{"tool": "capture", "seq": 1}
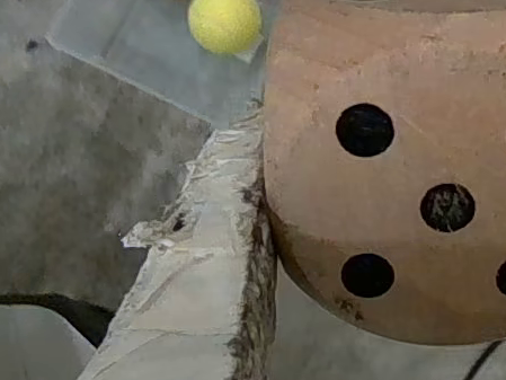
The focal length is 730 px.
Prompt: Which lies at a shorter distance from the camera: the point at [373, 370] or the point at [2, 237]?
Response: the point at [373, 370]

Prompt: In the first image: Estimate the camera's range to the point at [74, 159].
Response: ~73.4 cm

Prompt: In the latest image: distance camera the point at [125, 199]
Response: ~71.5 cm

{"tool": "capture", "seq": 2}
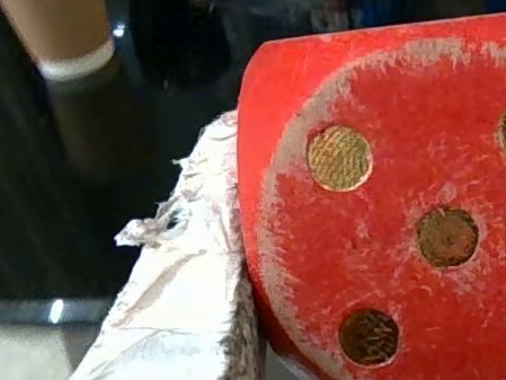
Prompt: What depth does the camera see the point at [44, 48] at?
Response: ~57.9 cm

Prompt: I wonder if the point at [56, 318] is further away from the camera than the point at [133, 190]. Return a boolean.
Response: false

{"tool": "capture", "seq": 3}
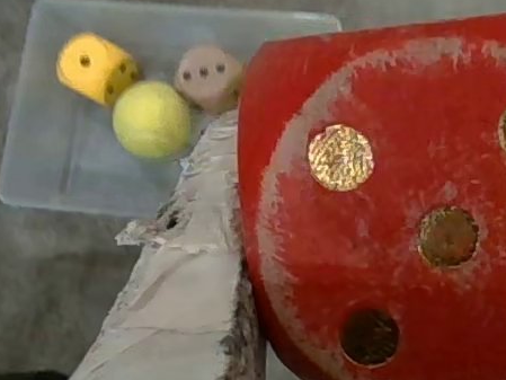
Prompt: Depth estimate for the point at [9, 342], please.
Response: ~68.7 cm

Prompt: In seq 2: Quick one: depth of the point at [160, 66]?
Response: ~59.0 cm

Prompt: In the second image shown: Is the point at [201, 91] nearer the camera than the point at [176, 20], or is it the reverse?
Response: the point at [201, 91]

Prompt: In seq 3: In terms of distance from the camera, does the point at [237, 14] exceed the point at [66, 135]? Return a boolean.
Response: false

